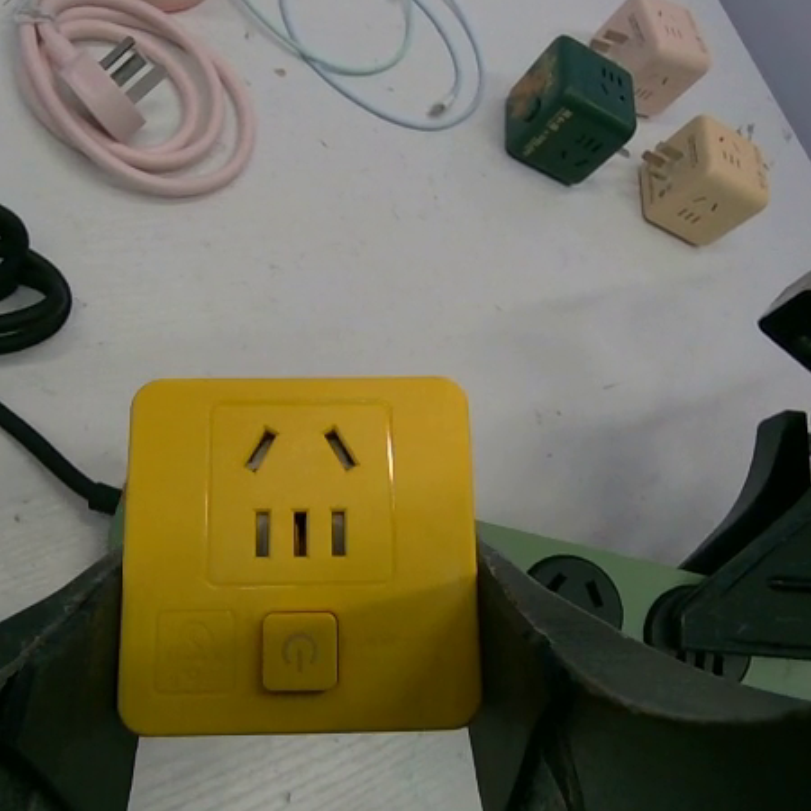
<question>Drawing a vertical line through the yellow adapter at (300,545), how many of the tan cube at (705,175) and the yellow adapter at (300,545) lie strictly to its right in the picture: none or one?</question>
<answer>One.</answer>
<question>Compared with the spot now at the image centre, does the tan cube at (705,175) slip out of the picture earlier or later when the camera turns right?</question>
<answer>Later.</answer>
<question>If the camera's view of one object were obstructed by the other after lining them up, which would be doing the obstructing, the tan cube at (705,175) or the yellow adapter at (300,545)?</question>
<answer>The yellow adapter.</answer>
